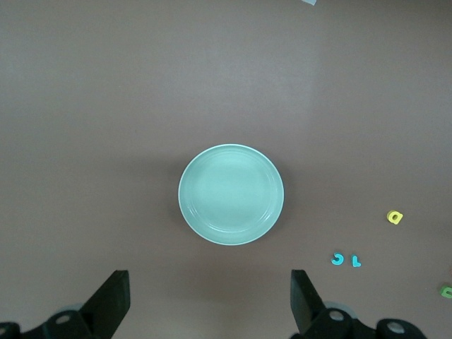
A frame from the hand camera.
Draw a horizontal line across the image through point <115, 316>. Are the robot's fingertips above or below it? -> above
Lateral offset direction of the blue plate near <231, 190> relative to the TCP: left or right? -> right
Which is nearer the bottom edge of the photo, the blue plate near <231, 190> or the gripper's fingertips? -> the gripper's fingertips
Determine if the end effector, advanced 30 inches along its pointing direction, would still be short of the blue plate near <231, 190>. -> nope
